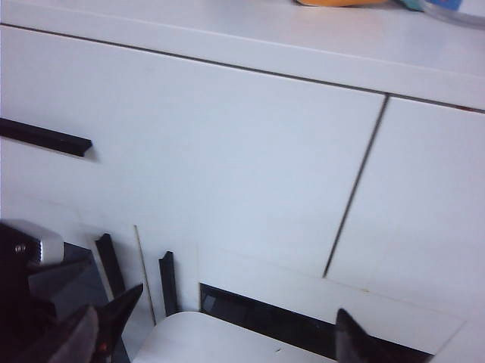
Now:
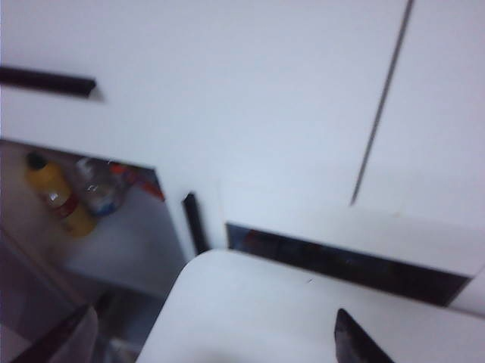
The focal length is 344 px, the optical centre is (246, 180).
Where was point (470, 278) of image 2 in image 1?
[432, 355]
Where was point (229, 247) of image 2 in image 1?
[201, 310]
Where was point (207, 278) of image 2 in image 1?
[175, 341]
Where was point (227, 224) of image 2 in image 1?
[201, 286]
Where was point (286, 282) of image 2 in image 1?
[255, 350]
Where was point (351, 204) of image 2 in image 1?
[323, 277]
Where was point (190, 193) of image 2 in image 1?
[168, 252]
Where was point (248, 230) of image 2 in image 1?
[222, 292]
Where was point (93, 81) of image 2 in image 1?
[88, 143]
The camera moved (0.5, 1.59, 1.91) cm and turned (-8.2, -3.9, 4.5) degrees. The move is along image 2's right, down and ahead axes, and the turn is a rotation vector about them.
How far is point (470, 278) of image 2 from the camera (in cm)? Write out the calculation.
In image 1: (432, 355)
Lens distortion: small
Without the rotation = (432, 355) rotated by (8.2, 3.9, -4.5) degrees = (463, 287)
Shift in y = 287 - 278 = 9 px, too small to triangulate
Depth by eye ≈ 34.0 cm
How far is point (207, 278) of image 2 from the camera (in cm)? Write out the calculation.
In image 1: (175, 341)
Lens distortion: small
Without the rotation = (175, 341) rotated by (8.2, 3.9, -4.5) degrees = (212, 287)
Shift in y = 287 - 278 = 9 px, too small to triangulate
Depth by eye ≈ 39.1 cm
